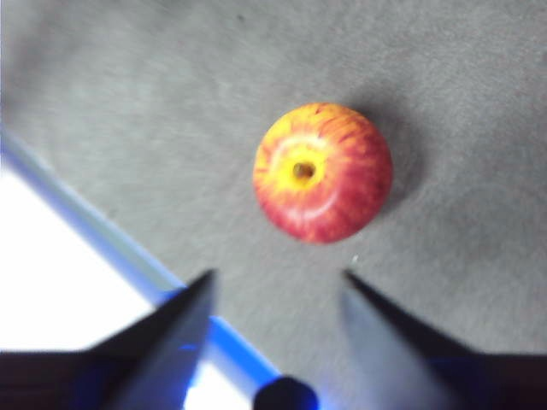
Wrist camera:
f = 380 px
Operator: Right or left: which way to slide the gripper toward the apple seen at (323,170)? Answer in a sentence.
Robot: Relative to the gripper, the apple seen at (323,170) is on the right.
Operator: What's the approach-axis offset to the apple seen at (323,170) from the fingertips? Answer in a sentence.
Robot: The forward offset of the apple seen at (323,170) from the gripper's fingertips along the gripper's pointing direction is 66 millimeters.
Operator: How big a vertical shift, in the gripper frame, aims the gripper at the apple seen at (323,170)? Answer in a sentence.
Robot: The tool-frame vertical offset from the gripper line to the apple seen at (323,170) comes out to 19 millimeters up.
